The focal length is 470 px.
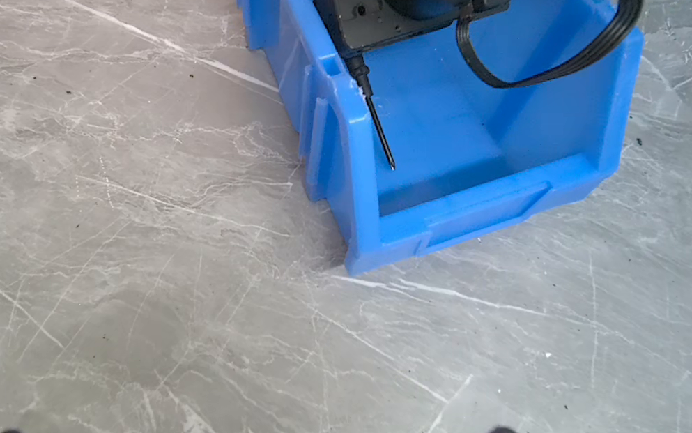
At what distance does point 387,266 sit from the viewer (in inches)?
11.83

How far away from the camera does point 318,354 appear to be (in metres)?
0.27

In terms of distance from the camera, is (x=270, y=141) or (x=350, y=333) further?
(x=270, y=141)

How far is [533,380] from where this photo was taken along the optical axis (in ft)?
0.93

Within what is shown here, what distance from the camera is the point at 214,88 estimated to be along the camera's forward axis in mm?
345

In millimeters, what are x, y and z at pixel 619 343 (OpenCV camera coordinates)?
(149, 65, 300)

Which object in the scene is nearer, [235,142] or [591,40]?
[591,40]

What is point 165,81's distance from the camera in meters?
0.34

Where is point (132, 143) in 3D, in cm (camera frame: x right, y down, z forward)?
(-15.5, -4.9, 31.4)

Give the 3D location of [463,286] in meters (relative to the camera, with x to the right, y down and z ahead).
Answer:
(0.067, 0.038, 0.302)

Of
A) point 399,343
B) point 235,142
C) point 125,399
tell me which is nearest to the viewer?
point 125,399

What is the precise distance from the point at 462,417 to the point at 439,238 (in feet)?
0.29

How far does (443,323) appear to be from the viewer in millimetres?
290

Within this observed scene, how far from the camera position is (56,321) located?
0.26 m

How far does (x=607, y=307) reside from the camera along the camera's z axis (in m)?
0.31

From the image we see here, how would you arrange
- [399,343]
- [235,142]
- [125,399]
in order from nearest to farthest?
[125,399] < [399,343] < [235,142]

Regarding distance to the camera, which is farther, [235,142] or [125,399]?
[235,142]

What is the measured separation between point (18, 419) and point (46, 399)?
0.053 ft

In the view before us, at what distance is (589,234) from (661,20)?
0.22 meters

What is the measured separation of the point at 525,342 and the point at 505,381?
0.03 m

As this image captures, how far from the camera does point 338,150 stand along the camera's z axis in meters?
0.25

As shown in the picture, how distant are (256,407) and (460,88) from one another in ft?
0.84

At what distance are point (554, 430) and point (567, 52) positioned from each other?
0.19 metres
